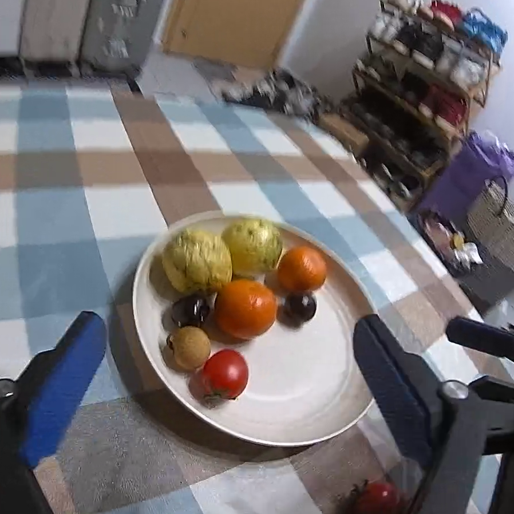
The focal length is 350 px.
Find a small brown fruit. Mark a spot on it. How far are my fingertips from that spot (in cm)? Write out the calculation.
Where the fingertips would meet: pixel (229, 311), depth ≈ 13.1 cm
Small brown fruit: pixel (188, 347), depth ≈ 20.1 cm
Ahead = object depth - fingertip depth = 20.1 - 13.1 = 7.0 cm
Right of the fingertips ≈ -2.5 cm
Down from the fingertips ≈ 4.2 cm
Straight-line distance = sqrt(ahead^2 + right^2 + down^2) = sqrt(7.0^2 + (-2.5)^2 + 4.2^2) = 8.5 cm
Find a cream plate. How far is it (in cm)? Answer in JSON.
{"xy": [313, 404], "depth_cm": 22.0}
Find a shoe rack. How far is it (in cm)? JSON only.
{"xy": [427, 90], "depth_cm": 143.8}
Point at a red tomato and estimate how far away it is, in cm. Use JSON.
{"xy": [225, 372], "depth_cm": 19.3}
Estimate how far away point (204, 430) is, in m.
0.187
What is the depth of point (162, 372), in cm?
19.0
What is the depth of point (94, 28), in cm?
136.6
